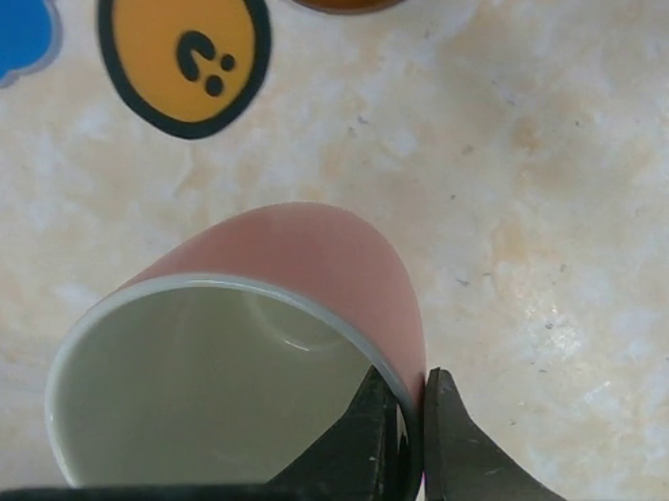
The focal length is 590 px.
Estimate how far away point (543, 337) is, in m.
0.28
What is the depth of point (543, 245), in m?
0.27
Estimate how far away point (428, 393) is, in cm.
12.1
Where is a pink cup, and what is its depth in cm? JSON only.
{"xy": [211, 363], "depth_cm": 17.9}
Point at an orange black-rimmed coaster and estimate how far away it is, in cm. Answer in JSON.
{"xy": [183, 31], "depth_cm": 26.6}
